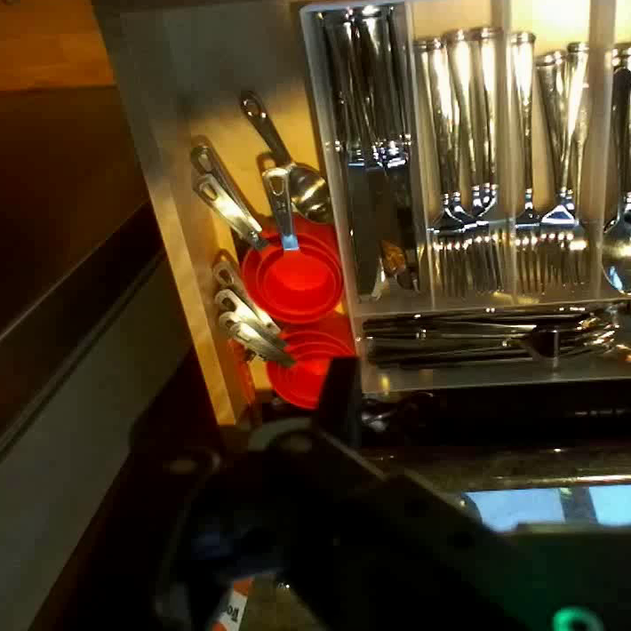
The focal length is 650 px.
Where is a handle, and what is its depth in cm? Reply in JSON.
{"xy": [251, 105], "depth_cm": 51.7}
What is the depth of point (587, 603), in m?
0.071
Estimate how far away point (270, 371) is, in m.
0.599
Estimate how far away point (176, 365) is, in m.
0.692
